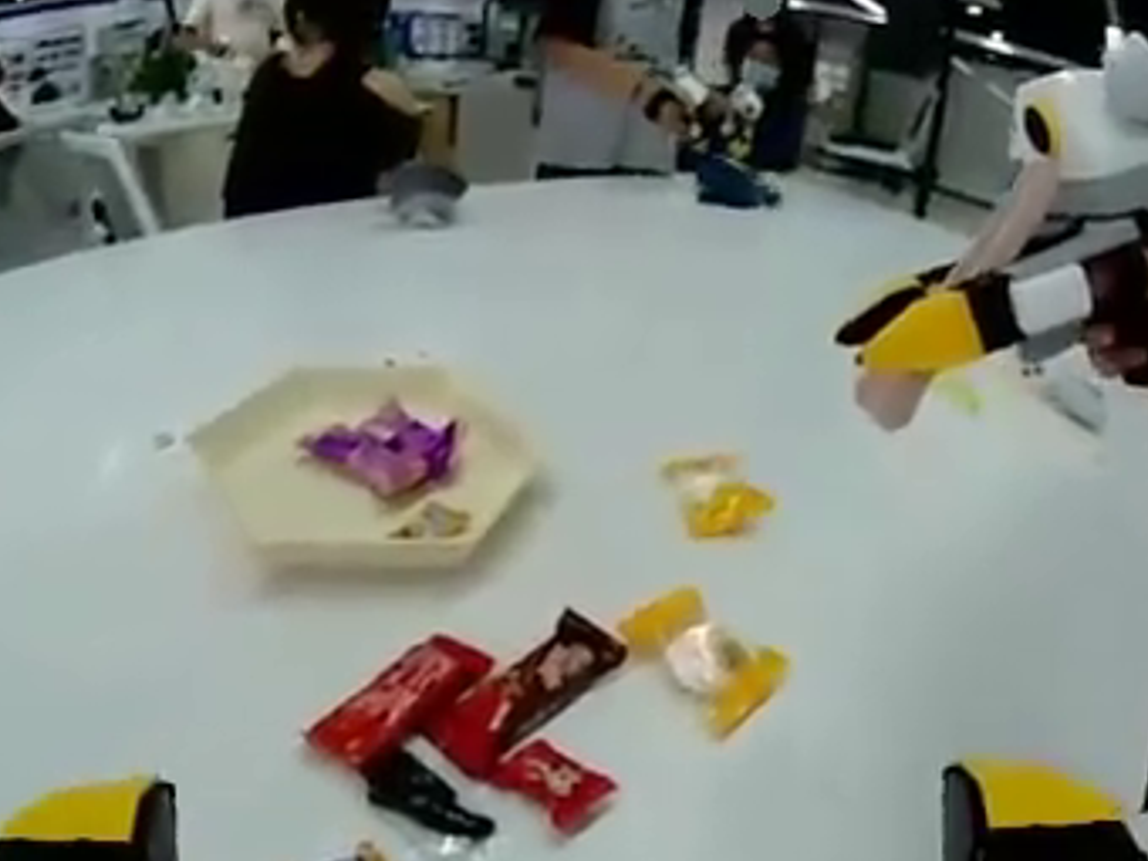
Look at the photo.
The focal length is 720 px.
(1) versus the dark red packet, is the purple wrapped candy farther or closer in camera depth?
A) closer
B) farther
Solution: B) farther
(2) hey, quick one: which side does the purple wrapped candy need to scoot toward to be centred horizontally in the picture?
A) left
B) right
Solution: B) right
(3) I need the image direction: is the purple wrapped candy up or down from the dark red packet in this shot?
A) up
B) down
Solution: A) up
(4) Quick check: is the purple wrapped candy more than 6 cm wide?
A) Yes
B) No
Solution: A) Yes
